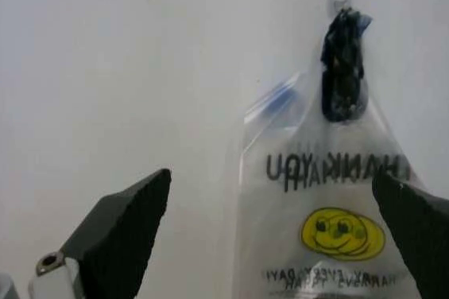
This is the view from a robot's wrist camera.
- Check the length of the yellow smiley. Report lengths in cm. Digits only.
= 12.5
